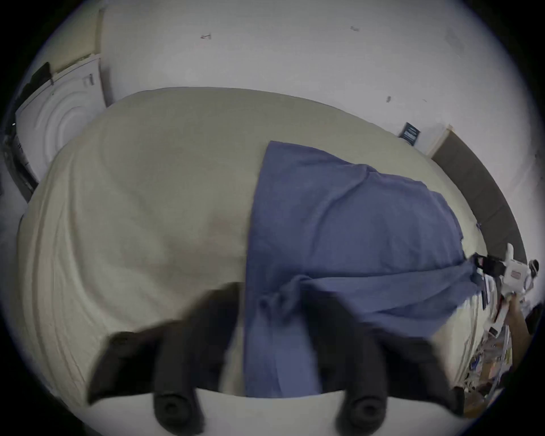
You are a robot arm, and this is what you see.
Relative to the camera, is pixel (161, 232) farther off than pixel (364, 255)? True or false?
false
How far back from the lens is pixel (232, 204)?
18.5 cm
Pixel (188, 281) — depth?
12.9 cm
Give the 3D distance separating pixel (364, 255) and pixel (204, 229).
19.5 cm
